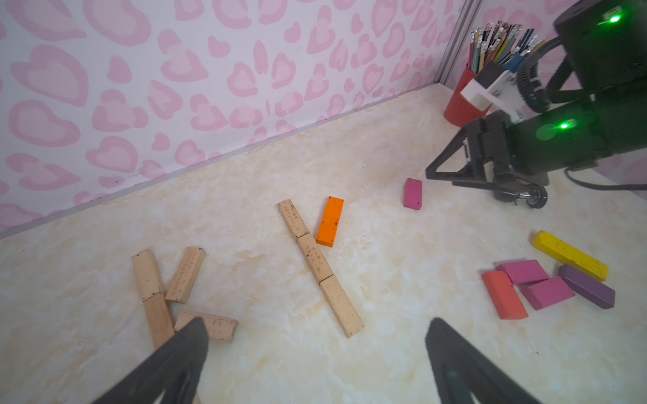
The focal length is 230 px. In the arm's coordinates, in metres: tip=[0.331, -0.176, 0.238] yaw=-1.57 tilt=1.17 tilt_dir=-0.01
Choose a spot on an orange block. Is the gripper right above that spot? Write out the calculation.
Orange block: at (327, 233)
Where the gripper would land: (312, 377)
Gap right in the picture ≈ 0.023 m
Gap up in the picture ≈ 0.179 m
Picture right, in the arm's axes = (cos(yaw), sin(yaw)) = (cos(-1.57), sin(-1.57)) = (0.001, -1.000)
Picture up, in the arm's axes = (-sin(yaw), cos(yaw)) = (1.000, 0.001)
Move = gap right × picture right + gap up × picture up = 0.023 × (0.001, -1.000) + 0.179 × (1.000, 0.001) = (0.179, -0.023) m
Target = tip + move = (0.331, -0.176) + (0.179, -0.023) = (0.510, -0.199) m
Length of the move = √(0.179² + (-0.023)²) = 0.180 m
Lined up (within 0.02 m)? 0.180 ≥ 0.02, so no
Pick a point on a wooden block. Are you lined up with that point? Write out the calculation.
Wooden block: at (178, 293)
Where the gripper would land: (312, 377)
Gap right in the picture ≈ -0.186 m
Gap up in the picture ≈ 0.088 m
Picture right, in the arm's axes = (cos(yaw), sin(yaw)) = (cos(-1.57), sin(-1.57)) = (0.001, -1.000)
Picture up, in the arm's axes = (-sin(yaw), cos(yaw)) = (1.000, 0.001)
Move = gap right × picture right + gap up × picture up = -0.186 × (0.001, -1.000) + 0.088 × (1.000, 0.001) = (0.088, 0.186) m
Target = tip + move = (0.331, -0.176) + (0.088, 0.186) = (0.419, 0.010) m
Length of the move = √(0.088² + 0.186²) = 0.206 m
Lined up (within 0.02 m)? 0.206 ≥ 0.02, so no
